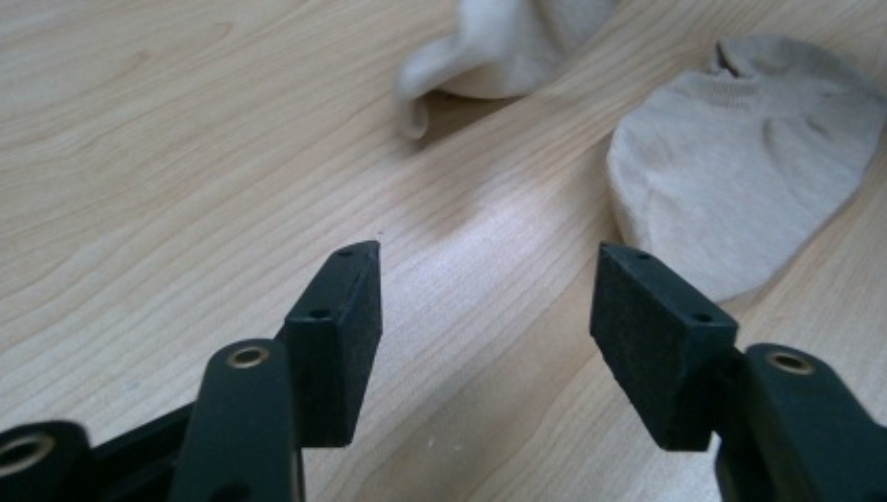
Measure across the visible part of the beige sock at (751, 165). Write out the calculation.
Real span ~ 8.8 cm
Opposite edges: (667, 85), (817, 228)
Apparent span = sqrt((817 - 667)**2 + (228 - 85)**2) = 207 px
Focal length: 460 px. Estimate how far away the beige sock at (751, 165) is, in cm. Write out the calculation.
Depth = focal length * real span / apparent span = 460 * 8.8 / 207 = 19.6 cm
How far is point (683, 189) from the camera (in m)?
0.178
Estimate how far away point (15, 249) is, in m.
0.151
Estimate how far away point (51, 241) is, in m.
0.154
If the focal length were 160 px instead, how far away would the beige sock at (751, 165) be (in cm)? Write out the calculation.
Depth = focal length * real span / apparent span = 160 * 8.8 / 207 = 6.8 cm
